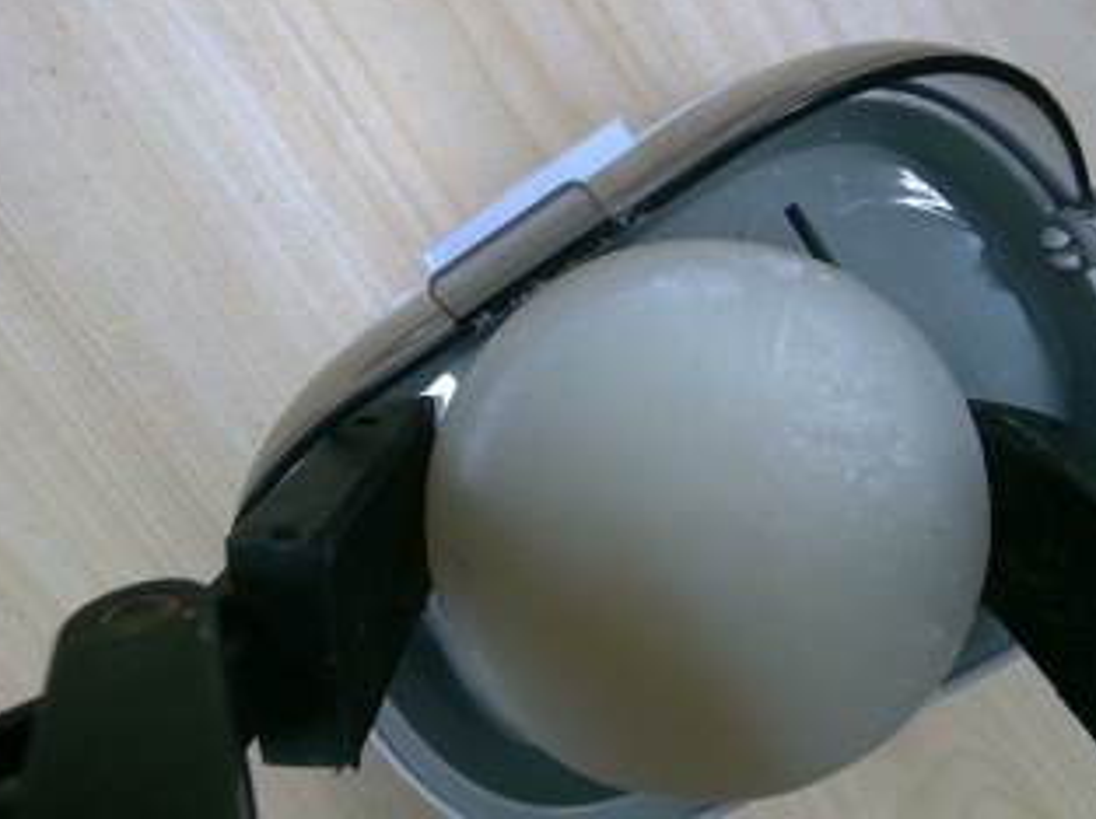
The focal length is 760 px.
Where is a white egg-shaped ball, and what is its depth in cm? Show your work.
Pixel: (709, 519)
Edges: (428, 519), (989, 519)
Size in pixels = 989 - 428 = 561 px
Actual size: about 6.0 cm
Distance from the camera = focal length * actual size / size in pixels = 760 * 6.0 / 561 = 8.1 cm
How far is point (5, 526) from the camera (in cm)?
16.1
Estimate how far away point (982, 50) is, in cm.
13.8
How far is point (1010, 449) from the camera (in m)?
0.085
